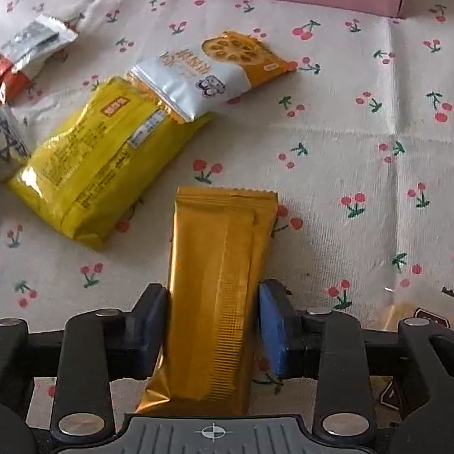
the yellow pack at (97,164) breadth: 7.4 cm.
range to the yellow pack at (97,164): 19.1 cm.
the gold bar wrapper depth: 13.9 cm.
